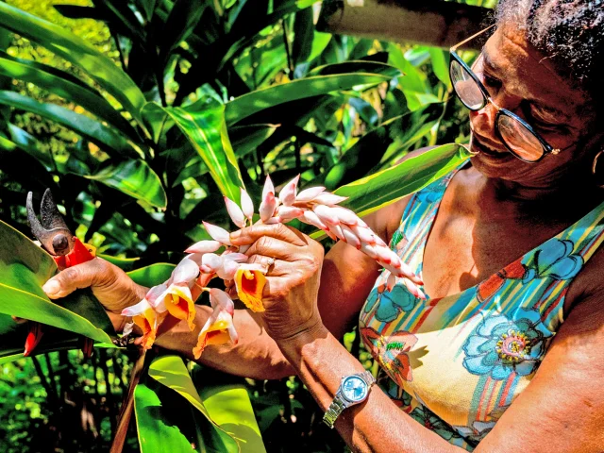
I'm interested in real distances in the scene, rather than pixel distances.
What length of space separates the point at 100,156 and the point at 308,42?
1.71 ft

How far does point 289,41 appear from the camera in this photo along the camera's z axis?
1486 millimetres

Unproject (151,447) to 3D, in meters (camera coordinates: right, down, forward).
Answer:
(-0.16, 0.24, 0.69)

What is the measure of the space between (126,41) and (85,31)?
0.21 metres

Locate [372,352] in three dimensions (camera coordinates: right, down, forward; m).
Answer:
(0.12, 0.21, 1.06)

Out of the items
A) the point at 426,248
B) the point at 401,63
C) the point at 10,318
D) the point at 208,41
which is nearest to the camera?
the point at 10,318

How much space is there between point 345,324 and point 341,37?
815 millimetres

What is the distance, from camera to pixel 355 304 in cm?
110

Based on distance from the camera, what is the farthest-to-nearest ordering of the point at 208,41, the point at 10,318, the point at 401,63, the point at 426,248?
the point at 401,63 > the point at 208,41 > the point at 426,248 > the point at 10,318

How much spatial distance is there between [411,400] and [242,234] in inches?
19.4

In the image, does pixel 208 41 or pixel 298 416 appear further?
pixel 298 416

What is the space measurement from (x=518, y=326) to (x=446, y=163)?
0.27m

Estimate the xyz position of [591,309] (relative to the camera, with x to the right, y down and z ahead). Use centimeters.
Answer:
(37, 10, 82)

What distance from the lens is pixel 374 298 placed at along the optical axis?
104cm

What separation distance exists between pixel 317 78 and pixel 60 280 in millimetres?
486

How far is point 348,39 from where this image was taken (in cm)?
166

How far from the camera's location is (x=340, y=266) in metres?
1.06

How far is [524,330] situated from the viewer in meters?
0.90

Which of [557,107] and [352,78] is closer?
[557,107]

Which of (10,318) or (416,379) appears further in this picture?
(416,379)

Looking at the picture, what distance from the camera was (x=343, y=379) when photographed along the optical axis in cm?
84

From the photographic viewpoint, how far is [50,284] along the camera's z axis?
2.21ft

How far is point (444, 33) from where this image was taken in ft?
3.87
